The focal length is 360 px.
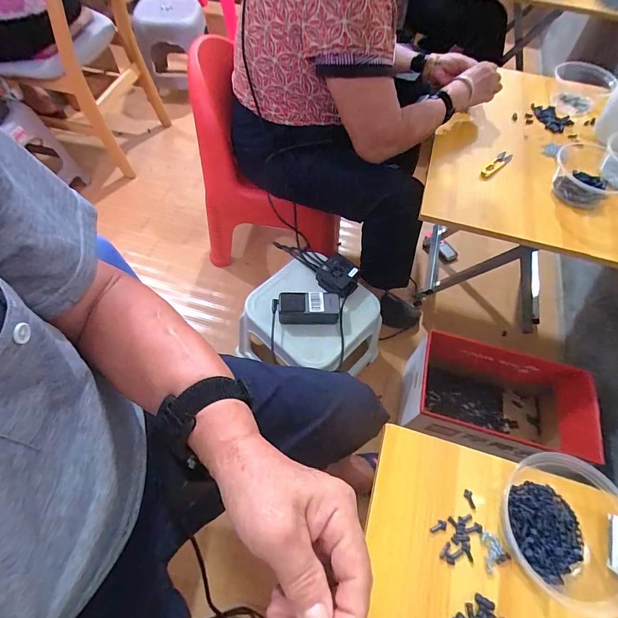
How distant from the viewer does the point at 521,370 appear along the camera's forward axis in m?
0.88

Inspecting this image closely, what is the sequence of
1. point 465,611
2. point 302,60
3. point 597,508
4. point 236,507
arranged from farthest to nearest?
point 302,60 > point 597,508 > point 465,611 > point 236,507

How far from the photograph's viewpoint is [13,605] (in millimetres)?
228

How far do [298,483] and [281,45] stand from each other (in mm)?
806

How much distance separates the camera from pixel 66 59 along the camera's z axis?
1156mm

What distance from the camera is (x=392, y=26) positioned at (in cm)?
64.7

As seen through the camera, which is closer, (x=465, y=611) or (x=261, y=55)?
(x=465, y=611)

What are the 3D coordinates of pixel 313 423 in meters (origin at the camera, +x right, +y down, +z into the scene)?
(0.006, 0.145, 0.455)

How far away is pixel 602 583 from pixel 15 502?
1.737ft

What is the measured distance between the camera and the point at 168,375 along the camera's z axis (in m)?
0.29

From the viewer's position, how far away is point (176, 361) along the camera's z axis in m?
0.29

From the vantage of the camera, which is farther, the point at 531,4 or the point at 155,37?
the point at 155,37

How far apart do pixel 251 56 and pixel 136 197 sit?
0.91 meters

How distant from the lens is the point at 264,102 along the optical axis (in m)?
0.79

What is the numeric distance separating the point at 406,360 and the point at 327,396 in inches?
24.79

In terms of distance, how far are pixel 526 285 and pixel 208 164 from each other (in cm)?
105.0

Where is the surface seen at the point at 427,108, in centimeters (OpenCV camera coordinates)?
(23.8, -40.3, 72.4)

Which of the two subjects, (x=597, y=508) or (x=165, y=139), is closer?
(x=597, y=508)

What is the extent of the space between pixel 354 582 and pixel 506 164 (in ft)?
2.64

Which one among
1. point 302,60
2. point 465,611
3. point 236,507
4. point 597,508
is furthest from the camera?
point 302,60

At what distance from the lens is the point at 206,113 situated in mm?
956

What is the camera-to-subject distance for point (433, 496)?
417 mm

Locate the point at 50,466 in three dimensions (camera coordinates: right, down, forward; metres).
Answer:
(-0.185, 0.112, 0.257)
